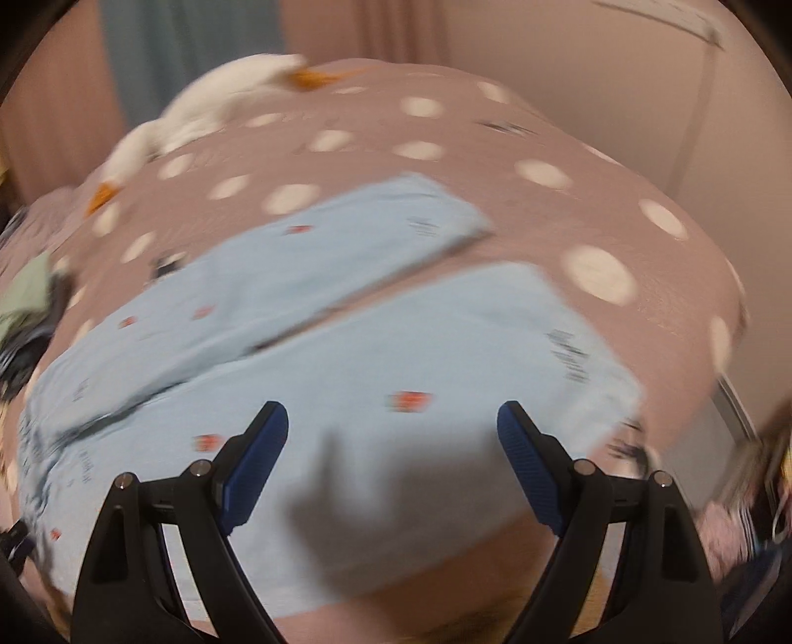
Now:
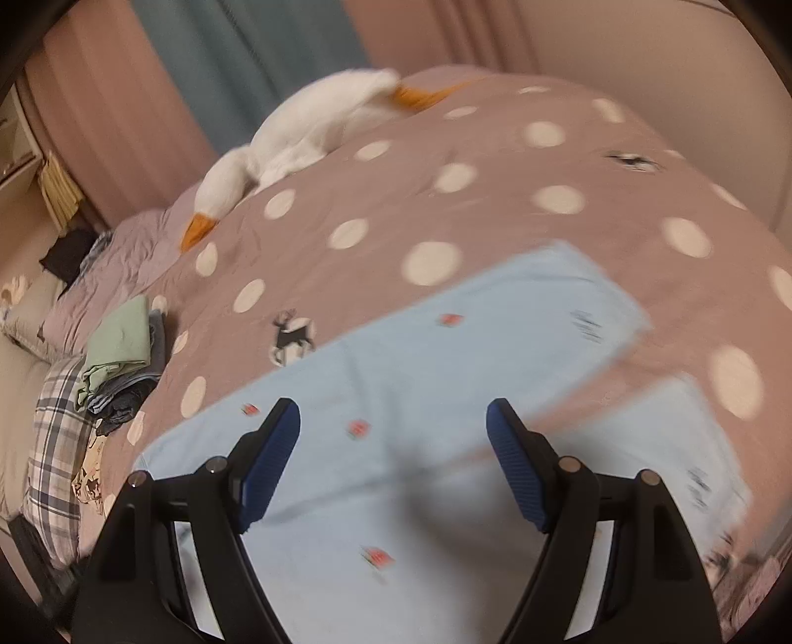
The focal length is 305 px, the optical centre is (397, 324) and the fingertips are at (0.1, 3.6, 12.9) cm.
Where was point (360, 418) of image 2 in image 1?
[208, 304]
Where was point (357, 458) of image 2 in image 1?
[198, 334]
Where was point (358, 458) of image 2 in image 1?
[199, 334]
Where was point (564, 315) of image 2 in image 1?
[403, 221]
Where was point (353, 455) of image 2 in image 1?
[195, 332]
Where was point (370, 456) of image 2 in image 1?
[208, 330]
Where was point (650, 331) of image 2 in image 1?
[491, 230]
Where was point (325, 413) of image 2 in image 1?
[180, 308]
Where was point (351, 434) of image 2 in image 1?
[196, 317]
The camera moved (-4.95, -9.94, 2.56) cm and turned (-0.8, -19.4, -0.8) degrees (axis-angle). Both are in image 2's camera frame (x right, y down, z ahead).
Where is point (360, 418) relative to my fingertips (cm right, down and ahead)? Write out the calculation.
In image 1: (208, 304)
Lens distortion: significant, but it mostly cancels in the depth
Corrected for the turn = (208, 304) rotated by (0.8, 19.4, 0.8) degrees = (330, 301)
Parallax in y = 301 - 418 = -117 px
Pixels from centre = 301 - 324 = -23 px
Depth = (focal length · move down - pixels from centre · move ahead) / parallax = (305 · (-9.94) - (-23) · 2.56) / (-117) = (-3031.7 - (-58.88)) / (-117) = -2972.82 / (-117) = 25.4 cm
Right of the camera ≈ -3.2 cm
Down from the camera ≈ 8.1 cm
Offset = (right, down, depth) - fingertips = (-3.2, 8.1, 25.4) - (0.1, 3.6, 12.9) = (-3.3, 4.5, 12.5) cm
Would closing now pinch that exact spot? no
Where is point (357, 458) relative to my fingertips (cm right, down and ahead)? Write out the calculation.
In image 1: (198, 334)
Lens distortion: significant, but it mostly cancels in the depth
Corrected for the turn = (198, 334) rotated by (0.8, 19.4, 0.8) degrees = (322, 327)
Parallax in y = 327 - 458 = -131 px
Pixels from centre = 327 - 324 = 3 px
Depth = (focal length · move down - pixels from centre · move ahead) / parallax = (305 · (-9.94) - 3 · 2.56) / (-131) = (-3031.7 - 7.68) / (-131) = -3039.38 / (-131) = 23.2 cm
Right of the camera ≈ -3.2 cm
Down from the camera ≈ 11.0 cm
Offset = (right, down, depth) - fingertips = (-3.2, 11.0, 23.2) - (0.1, 3.6, 12.9) = (-3.3, 7.4, 10.3) cm
Would closing now pinch that exact spot? no
